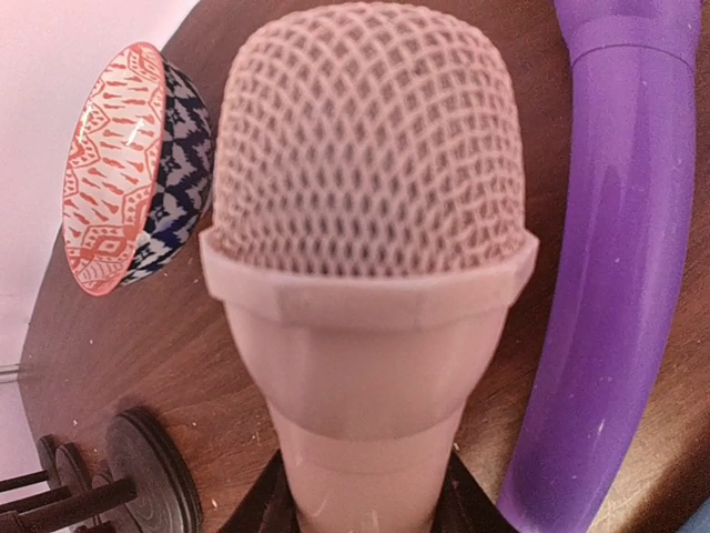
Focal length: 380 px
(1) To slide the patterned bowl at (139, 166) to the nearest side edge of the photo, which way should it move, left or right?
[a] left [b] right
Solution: a
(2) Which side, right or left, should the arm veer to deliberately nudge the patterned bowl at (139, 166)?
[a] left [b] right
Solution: a
